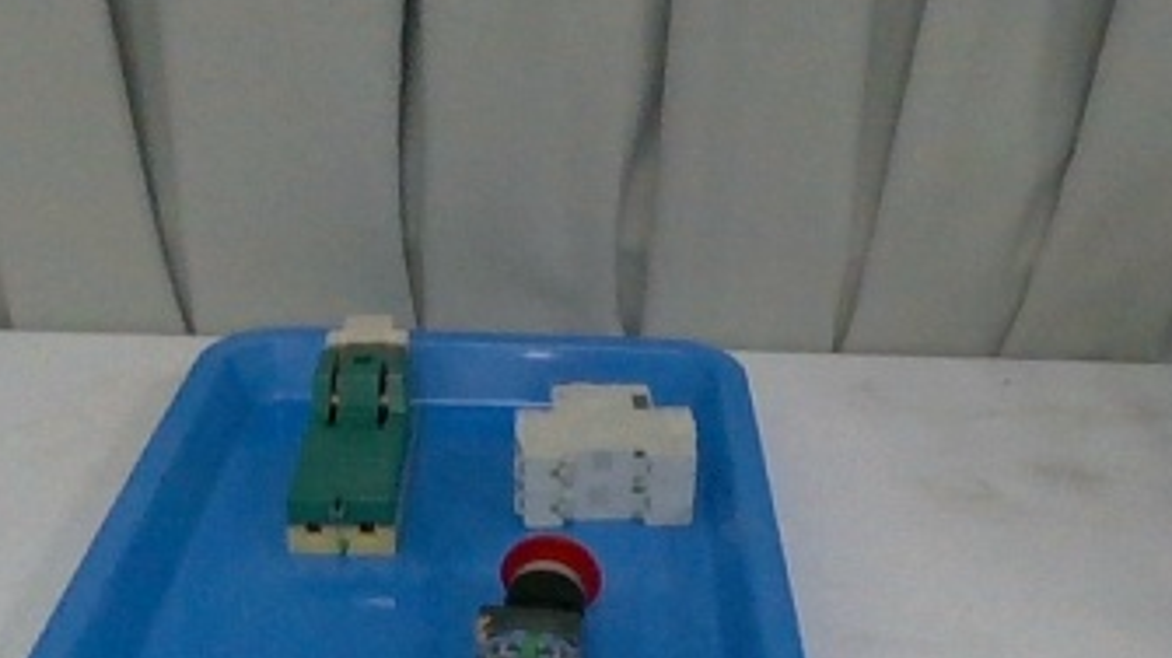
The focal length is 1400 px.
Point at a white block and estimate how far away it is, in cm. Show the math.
Location: (606, 463)
Endpoints: (516, 455), (697, 455)
Span in pixels = 697 − 516 = 181 px
Physical span ≈ 7.6 cm
Distance = focal length × physical span / span in pixels = 1400 × 7.6 / 181 = 58.8 cm
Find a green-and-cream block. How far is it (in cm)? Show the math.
Location: (348, 442)
Endpoints: (307, 432), (407, 444)
Span in pixels = √((407 − 307)² + (444 − 432)²) = 101 px
Physical span ≈ 4.5 cm
Distance = focal length × physical span / span in pixels = 1400 × 4.5 / 101 = 62.4 cm
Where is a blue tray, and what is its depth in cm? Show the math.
Location: (197, 642)
Endpoints: (84, 560), (793, 596)
Span in pixels = √((793 − 84)² + (596 − 560)²) = 710 px
Physical span ≈ 26.4 cm
Distance = focal length × physical span / span in pixels = 1400 × 26.4 / 710 = 52.1 cm
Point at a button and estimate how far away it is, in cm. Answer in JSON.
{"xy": [533, 642], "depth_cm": 47.5}
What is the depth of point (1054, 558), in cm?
59.4
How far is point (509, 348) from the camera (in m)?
0.697
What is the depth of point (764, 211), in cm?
69.4
